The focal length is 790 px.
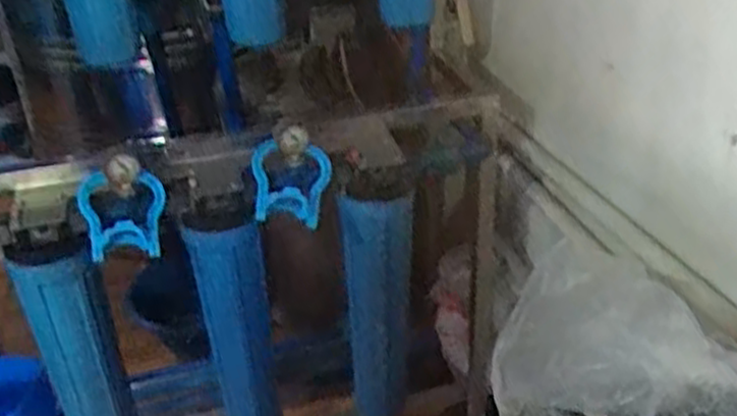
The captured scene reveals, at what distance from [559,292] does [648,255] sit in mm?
193

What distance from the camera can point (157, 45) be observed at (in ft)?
6.111

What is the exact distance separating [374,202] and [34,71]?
176.1 cm

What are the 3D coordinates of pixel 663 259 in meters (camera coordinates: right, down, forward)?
(0.407, 0.071, 1.089)

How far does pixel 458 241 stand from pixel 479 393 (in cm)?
35.4

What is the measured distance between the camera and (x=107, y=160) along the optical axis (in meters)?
1.111

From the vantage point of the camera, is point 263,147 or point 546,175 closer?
point 263,147

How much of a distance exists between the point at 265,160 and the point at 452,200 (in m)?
0.640

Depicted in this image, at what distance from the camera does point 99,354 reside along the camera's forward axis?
1.248 meters

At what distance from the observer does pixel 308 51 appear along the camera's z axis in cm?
179.6

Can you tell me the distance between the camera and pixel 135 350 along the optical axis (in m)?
2.418

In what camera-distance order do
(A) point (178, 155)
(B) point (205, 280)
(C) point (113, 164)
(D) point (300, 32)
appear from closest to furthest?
(C) point (113, 164) → (A) point (178, 155) → (B) point (205, 280) → (D) point (300, 32)

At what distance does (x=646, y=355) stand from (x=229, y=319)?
2.973 ft

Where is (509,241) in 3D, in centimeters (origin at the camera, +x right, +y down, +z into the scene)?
(28.5, 6.7, 159.5)

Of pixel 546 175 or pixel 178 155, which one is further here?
pixel 546 175

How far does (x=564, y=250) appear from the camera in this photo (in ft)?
3.380

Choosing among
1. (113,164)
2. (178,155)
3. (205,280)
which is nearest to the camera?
(113,164)

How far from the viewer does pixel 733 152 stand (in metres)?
0.950

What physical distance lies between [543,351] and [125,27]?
4.136 feet

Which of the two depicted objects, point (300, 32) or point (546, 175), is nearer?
point (546, 175)

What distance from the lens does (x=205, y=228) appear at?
1219mm

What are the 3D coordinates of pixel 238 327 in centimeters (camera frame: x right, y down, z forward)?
(-25.8, 23.8, 156.8)

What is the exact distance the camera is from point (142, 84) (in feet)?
6.714
